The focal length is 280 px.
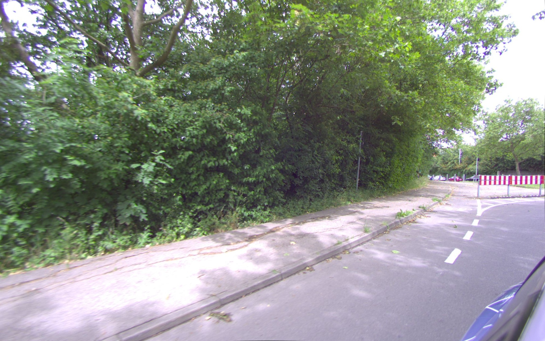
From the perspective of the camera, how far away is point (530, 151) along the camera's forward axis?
44315mm

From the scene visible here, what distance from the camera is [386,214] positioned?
7857 millimetres

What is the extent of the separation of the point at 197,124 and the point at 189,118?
30cm

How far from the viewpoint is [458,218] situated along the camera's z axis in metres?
8.13

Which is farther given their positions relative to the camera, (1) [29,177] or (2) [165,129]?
(2) [165,129]

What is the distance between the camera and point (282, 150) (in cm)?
918

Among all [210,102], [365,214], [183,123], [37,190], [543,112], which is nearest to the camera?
[37,190]

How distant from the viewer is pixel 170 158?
17.4 ft

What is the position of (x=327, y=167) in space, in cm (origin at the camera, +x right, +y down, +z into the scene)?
(200, 0, 965)

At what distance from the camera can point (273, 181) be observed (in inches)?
307

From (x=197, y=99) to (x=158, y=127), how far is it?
1.31 meters

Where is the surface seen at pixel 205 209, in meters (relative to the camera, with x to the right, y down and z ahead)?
(-1.31, 0.84, 5.89)

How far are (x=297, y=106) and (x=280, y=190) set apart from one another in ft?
8.99

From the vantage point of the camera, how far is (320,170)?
9.20 metres

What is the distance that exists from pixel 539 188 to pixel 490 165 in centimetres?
4861

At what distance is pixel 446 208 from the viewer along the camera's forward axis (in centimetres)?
1012

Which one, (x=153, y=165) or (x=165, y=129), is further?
(x=153, y=165)

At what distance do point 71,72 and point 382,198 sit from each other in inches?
420

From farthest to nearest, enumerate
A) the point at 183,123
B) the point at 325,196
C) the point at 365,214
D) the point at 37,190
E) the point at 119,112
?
1. the point at 325,196
2. the point at 365,214
3. the point at 183,123
4. the point at 119,112
5. the point at 37,190

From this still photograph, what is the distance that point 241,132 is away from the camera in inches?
252

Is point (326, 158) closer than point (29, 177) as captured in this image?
No

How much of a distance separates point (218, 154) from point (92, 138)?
8.05 ft

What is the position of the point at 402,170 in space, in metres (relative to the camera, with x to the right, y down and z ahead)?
(7.89, 0.20, 16.61)
